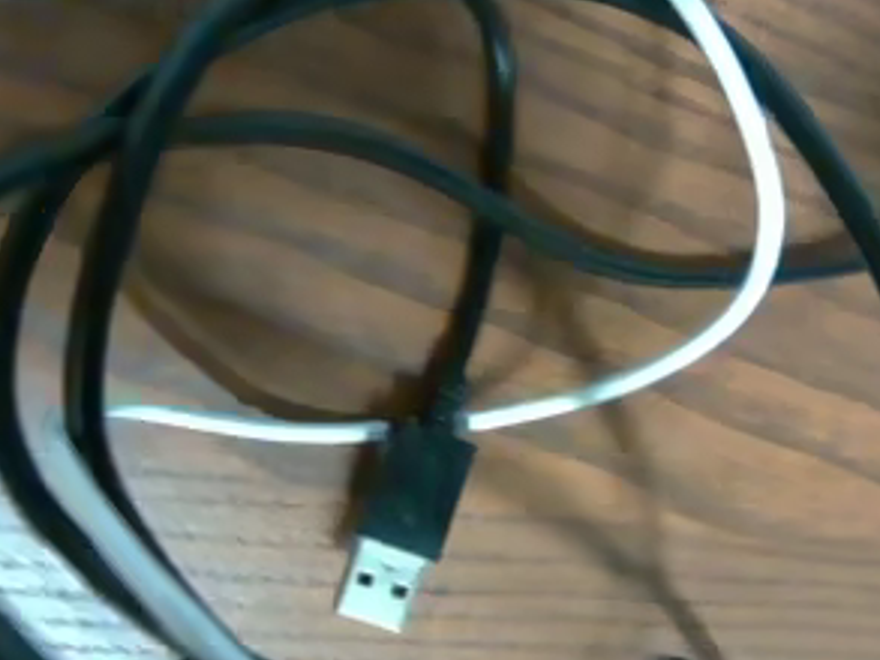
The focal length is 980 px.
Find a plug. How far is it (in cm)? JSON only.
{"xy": [424, 457], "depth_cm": 16.4}
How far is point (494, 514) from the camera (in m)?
0.181
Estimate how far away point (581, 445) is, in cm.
18.6
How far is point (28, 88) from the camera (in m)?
0.137
